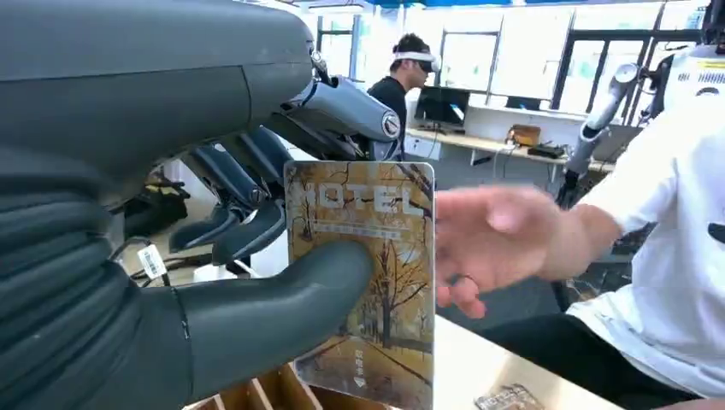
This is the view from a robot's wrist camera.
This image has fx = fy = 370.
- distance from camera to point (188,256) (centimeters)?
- Roughly 63.0 cm.
